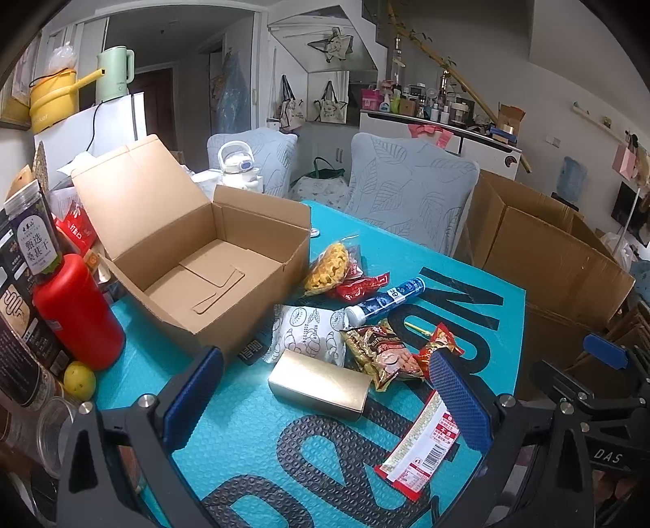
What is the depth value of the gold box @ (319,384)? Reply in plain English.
0.231 metres or so.
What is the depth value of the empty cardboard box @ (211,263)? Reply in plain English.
0.433 metres or so.
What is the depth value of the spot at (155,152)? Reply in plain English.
0.399 metres or so.
